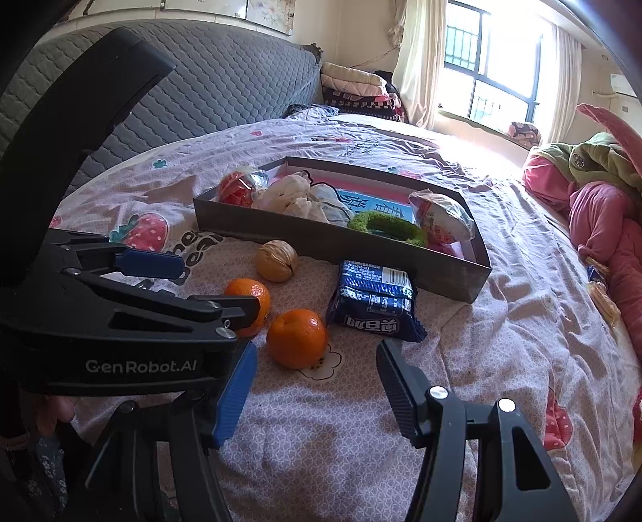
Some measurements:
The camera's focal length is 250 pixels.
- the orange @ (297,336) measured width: 4 cm
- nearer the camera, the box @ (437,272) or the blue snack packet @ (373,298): The blue snack packet
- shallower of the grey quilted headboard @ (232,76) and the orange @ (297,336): The orange
